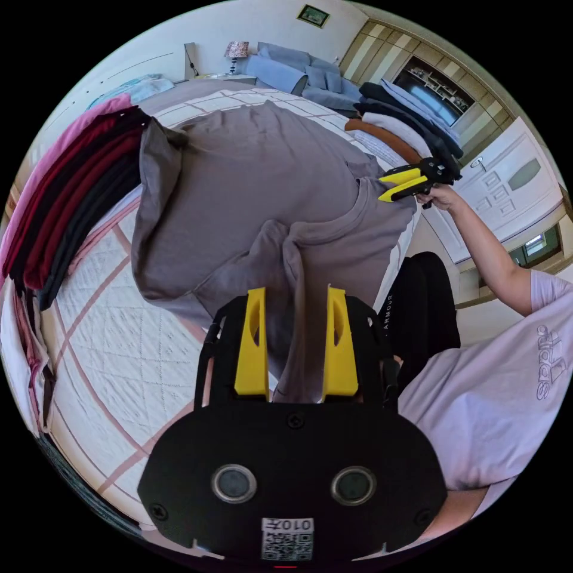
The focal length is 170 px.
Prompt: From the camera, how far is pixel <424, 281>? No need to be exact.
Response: around 16 in

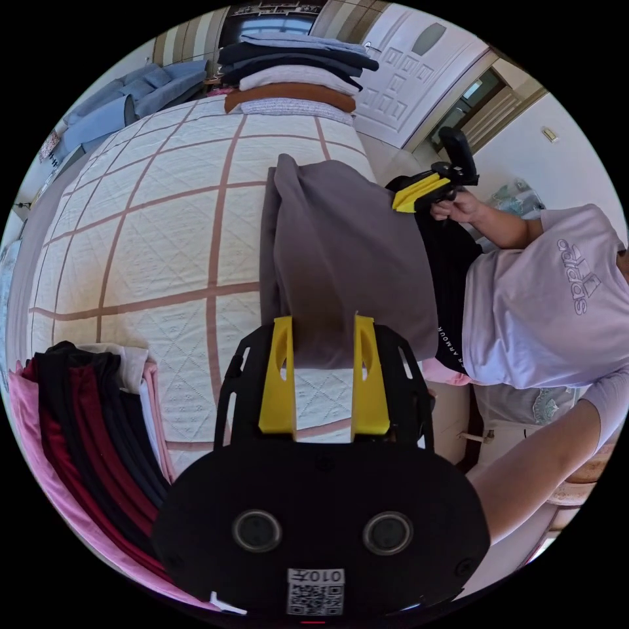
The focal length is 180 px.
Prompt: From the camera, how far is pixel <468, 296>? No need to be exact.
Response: around 15 in

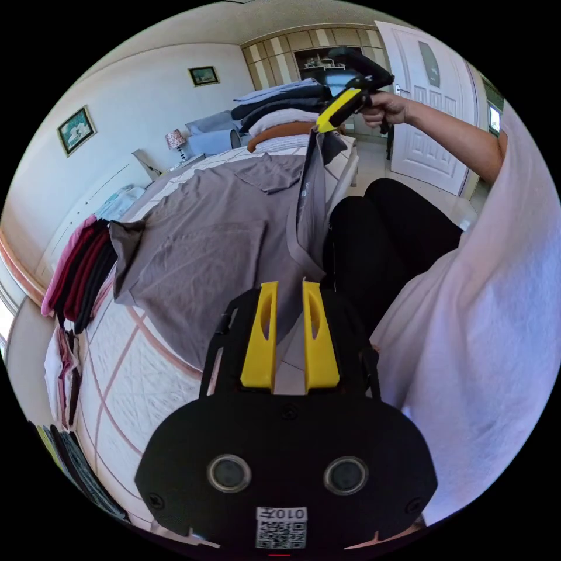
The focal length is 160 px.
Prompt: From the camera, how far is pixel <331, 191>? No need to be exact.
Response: around 16 in

